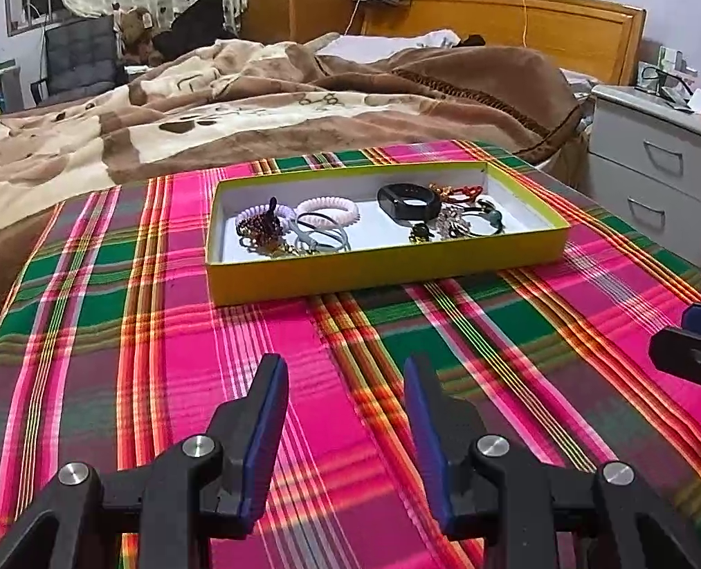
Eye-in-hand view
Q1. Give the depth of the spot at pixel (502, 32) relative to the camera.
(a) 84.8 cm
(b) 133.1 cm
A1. (b)

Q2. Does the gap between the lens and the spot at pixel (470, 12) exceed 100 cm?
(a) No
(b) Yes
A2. (b)

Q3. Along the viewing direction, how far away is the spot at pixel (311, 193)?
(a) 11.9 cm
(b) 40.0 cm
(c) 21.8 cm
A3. (b)

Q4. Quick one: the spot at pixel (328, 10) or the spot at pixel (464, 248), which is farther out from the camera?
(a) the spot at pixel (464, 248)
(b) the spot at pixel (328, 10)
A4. (b)

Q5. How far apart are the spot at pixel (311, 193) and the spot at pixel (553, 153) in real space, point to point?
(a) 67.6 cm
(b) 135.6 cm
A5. (a)

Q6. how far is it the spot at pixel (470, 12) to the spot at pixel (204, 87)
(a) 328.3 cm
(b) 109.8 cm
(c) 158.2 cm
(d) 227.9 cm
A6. (b)

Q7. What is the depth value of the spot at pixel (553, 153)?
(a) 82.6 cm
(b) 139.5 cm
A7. (a)

